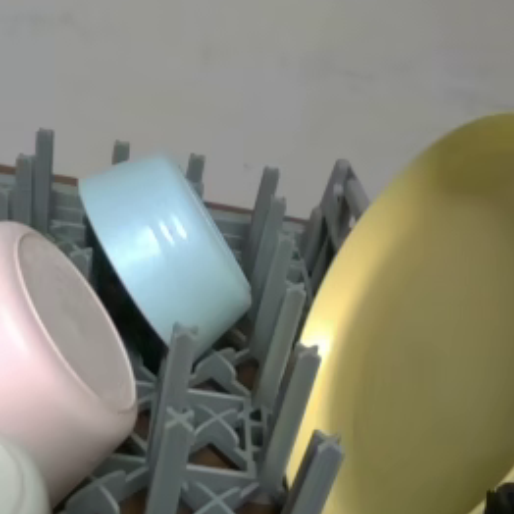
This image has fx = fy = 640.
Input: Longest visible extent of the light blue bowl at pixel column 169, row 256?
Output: about 10.1 cm
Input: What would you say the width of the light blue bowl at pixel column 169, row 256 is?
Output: about 5.5 cm
